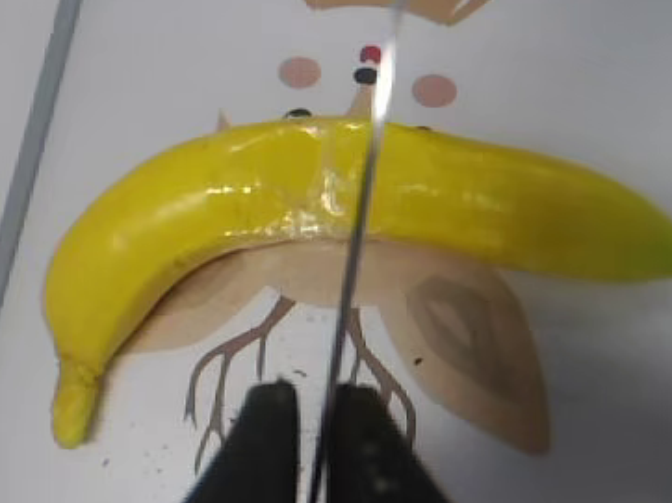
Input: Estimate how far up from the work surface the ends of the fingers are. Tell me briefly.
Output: The fingertips are 0.151 m off the work surface.
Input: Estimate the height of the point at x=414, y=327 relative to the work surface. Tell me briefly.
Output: Relative to the work surface, the height of the point at x=414, y=327 is 0.000 m.
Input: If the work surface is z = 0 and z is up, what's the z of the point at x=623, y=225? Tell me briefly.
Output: Measured up from the work surface, the point at x=623, y=225 is at 0.030 m.
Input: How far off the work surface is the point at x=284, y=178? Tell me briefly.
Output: Relative to the work surface, the height of the point at x=284, y=178 is 0.035 m.
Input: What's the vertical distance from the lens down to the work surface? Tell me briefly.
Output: The lens's height over the work surface is 0.273 m.
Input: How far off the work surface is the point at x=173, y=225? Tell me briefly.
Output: Relative to the work surface, the height of the point at x=173, y=225 is 0.034 m.
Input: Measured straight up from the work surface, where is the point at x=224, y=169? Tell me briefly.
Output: Measured up from the work surface, the point at x=224, y=169 is at 0.036 m.
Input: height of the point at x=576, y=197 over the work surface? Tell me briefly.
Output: Measured up from the work surface, the point at x=576, y=197 is at 0.033 m.
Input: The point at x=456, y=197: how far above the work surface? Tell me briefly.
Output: Relative to the work surface, the height of the point at x=456, y=197 is 0.033 m.
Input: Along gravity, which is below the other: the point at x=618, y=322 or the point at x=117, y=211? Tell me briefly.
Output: Of the point at x=618, y=322 and the point at x=117, y=211, the point at x=618, y=322 is lower.
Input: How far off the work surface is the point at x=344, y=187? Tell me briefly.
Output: Relative to the work surface, the height of the point at x=344, y=187 is 0.033 m.
